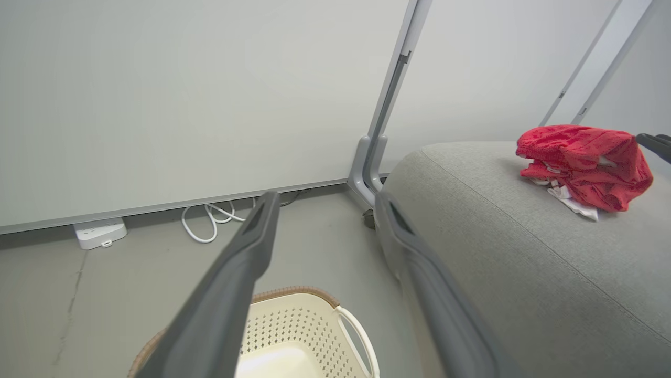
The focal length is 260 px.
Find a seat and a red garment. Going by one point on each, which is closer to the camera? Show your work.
Seat: at (562, 276), depth ≈ 33.3 cm
Red garment: at (569, 146), depth ≈ 40.4 cm
Compare the depths: 33.3 < 40.4
Answer: seat
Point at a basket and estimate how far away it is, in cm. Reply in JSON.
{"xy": [296, 345], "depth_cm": 47.4}
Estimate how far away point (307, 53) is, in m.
0.577
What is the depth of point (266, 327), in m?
0.434
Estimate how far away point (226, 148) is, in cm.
61.4
